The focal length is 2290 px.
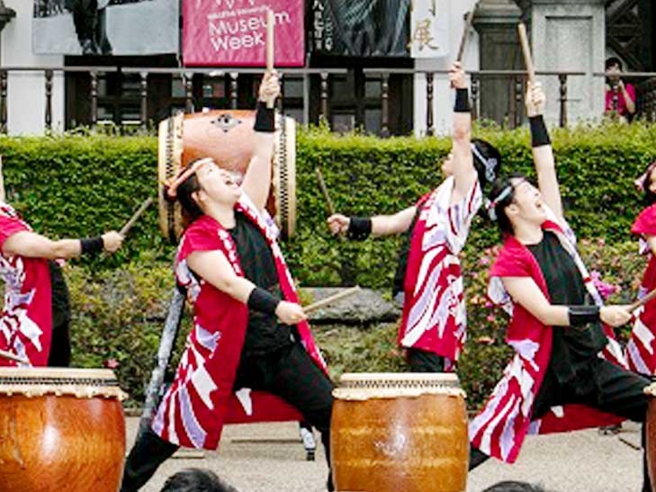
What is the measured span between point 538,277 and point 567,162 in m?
6.47

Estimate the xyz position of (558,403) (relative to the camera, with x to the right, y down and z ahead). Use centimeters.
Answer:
(99, 68, 988)

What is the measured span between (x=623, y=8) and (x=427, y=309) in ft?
36.4

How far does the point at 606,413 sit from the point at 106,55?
11082 millimetres

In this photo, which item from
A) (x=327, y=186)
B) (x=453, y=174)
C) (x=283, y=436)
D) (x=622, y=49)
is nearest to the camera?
(x=453, y=174)

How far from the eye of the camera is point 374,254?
15.9 metres

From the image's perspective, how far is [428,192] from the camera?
16.2 m

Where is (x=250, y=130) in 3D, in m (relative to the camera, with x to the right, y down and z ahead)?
(-0.39, -0.58, 11.57)

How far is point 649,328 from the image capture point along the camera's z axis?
1255cm

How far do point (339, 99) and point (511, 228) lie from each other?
1019 cm

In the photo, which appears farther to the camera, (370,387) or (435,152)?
(435,152)

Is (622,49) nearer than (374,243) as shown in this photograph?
No

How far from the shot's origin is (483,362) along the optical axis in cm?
1431

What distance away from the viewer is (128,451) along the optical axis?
12.7 m

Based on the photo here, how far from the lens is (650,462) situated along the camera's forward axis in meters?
9.40

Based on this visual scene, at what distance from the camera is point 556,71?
18102mm

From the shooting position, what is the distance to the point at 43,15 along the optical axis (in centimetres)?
2019

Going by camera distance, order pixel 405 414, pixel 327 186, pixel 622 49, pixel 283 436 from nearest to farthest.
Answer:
pixel 405 414
pixel 283 436
pixel 327 186
pixel 622 49

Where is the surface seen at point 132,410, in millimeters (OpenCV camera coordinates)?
(-1239, 1045, 14522)

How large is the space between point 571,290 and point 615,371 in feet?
1.45

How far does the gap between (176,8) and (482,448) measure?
35.7 ft

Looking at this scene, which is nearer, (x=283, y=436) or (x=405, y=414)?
(x=405, y=414)

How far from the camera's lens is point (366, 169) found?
1628 cm
